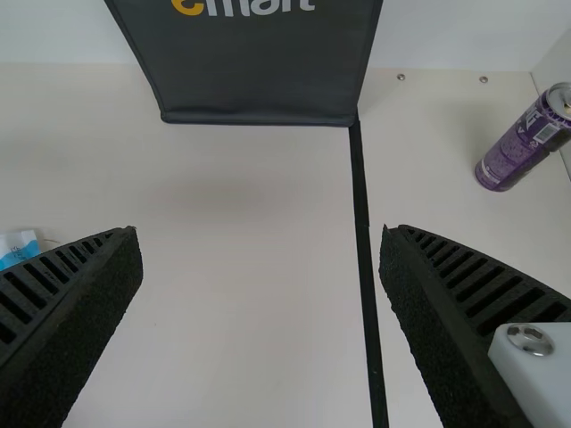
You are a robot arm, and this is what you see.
How long would a straight line from the point located at (18, 249) to the spot at pixel (176, 374) be? (in cm) Digits only.
26.6
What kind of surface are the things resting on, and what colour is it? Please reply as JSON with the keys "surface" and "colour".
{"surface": "flat, smooth tabletop-like surface", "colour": "off-white"}
How much distance separates the camera from the point located at (18, 249)? (in cm) Digits only.
44.8
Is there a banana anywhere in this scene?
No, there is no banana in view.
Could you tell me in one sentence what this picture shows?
A gripper's two dark, ridged fingers reach over a pale surface with a purple can on the right, a dark grey item marked "emart" at the top, and a bit of a blue and white item at the left edge.
